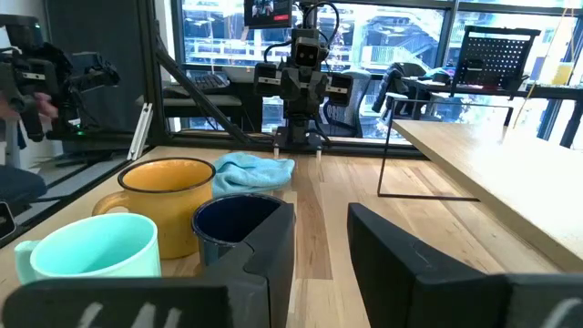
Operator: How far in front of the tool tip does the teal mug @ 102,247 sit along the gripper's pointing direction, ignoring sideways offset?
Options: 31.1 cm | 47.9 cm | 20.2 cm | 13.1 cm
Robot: 13.1 cm
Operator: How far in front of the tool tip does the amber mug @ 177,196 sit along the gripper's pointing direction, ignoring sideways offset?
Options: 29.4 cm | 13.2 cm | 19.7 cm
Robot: 19.7 cm
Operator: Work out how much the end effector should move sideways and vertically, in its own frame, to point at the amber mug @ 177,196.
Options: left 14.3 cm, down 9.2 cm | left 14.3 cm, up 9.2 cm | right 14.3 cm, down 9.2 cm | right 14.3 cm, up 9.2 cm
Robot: left 14.3 cm, down 9.2 cm
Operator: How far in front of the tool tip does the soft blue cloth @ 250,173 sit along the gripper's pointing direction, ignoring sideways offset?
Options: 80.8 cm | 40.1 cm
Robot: 40.1 cm
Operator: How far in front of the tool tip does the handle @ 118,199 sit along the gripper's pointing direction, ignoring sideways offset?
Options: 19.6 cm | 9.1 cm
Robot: 19.6 cm
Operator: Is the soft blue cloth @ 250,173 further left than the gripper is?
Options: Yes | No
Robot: Yes
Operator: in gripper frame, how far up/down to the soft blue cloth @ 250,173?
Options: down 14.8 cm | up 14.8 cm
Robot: down 14.8 cm
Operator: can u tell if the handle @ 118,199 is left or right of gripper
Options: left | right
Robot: left
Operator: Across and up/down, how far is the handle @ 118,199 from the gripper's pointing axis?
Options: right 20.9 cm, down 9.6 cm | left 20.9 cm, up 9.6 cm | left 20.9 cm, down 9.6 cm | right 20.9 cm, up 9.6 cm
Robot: left 20.9 cm, down 9.6 cm
